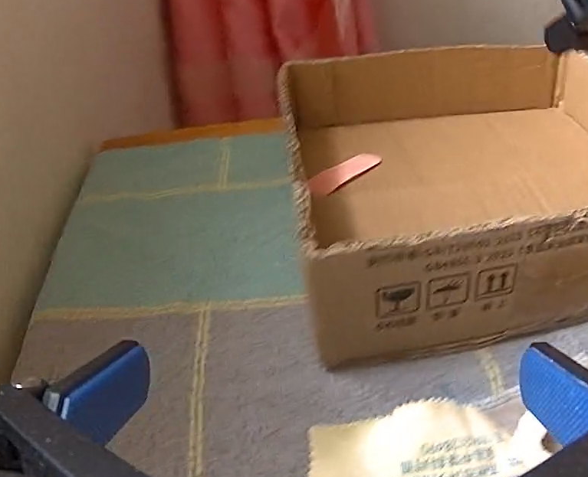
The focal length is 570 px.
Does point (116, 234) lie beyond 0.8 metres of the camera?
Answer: no
